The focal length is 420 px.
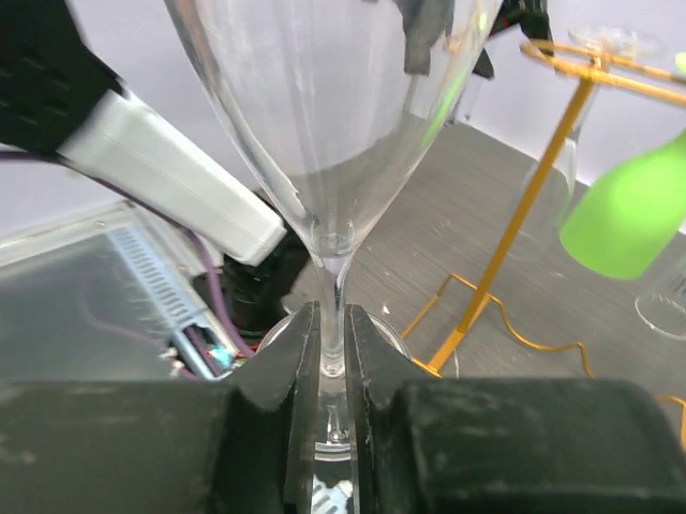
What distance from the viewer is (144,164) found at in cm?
26.8

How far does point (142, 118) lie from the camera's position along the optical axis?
0.25 metres

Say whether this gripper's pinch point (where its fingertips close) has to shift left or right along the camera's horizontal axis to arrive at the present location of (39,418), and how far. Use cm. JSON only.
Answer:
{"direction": "left", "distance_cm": 2.1}

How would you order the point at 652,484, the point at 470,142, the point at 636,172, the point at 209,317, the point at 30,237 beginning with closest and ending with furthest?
1. the point at 652,484
2. the point at 636,172
3. the point at 209,317
4. the point at 30,237
5. the point at 470,142

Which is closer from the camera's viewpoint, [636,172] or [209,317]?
[636,172]

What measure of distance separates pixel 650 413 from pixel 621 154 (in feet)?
3.26

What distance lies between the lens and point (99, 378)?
1.409 feet

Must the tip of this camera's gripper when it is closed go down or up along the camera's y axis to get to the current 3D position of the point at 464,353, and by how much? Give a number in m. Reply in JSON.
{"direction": "down", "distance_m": 0.094}

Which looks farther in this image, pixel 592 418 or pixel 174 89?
pixel 174 89

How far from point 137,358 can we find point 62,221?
0.26 m

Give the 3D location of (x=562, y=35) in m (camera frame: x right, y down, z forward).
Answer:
(0.450, -0.453, 0.834)

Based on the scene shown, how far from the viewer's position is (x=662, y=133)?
77.1 cm

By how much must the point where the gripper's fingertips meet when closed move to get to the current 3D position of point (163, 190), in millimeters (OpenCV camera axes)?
(-118, -68, 141)

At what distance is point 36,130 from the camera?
0.680ft

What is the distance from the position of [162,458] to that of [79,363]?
0.49m

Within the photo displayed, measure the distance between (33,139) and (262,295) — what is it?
0.25m

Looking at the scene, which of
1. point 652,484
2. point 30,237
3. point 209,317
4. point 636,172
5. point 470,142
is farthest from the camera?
point 470,142

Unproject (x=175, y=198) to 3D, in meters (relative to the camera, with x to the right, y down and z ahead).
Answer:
(-0.116, -0.045, 0.301)

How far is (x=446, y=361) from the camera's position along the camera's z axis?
49.5cm

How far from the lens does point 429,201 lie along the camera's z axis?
2.455 feet

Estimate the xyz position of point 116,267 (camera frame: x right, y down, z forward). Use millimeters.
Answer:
(-287, 7, 543)

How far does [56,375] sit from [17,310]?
0.371ft

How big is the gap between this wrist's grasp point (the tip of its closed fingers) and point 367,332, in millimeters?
39

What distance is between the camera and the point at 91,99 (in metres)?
0.22

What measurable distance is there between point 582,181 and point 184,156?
88.9cm

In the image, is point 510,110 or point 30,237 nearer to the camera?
point 30,237

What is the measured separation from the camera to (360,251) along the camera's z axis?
627 millimetres
